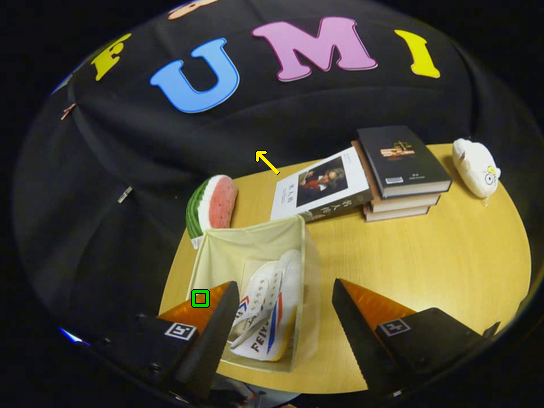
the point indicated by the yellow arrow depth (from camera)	29.4 inches
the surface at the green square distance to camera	4.4 inches
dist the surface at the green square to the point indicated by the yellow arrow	28.0 inches
